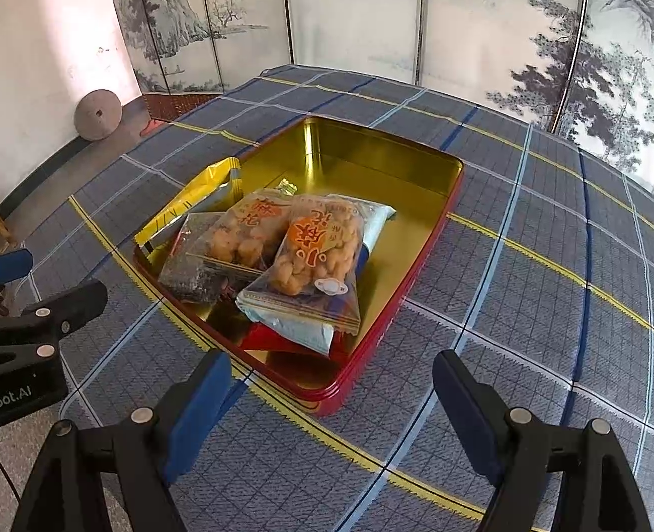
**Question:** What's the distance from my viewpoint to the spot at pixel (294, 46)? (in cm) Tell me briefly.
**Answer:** The z-distance from the camera to the spot at pixel (294, 46) is 97.2 centimetres.

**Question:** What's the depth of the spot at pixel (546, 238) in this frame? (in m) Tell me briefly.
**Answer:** The spot at pixel (546, 238) lies at roughly 0.251 metres from the camera.

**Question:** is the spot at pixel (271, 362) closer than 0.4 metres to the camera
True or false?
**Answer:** True

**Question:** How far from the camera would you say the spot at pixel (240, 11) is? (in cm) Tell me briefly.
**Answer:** In this image, the depth of the spot at pixel (240, 11) is roughly 92.9 centimetres.

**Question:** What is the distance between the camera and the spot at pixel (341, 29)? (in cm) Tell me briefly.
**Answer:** The z-distance from the camera to the spot at pixel (341, 29) is 85.8 centimetres.

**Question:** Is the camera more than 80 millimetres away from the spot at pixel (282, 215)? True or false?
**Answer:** True

